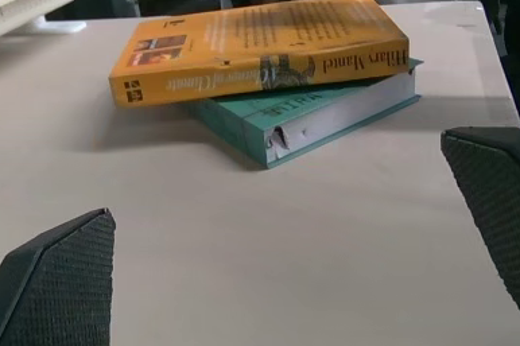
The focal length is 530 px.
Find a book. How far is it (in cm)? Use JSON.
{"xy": [307, 42], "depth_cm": 41.4}
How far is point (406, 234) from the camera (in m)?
0.295
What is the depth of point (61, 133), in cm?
45.1
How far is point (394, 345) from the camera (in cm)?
23.4
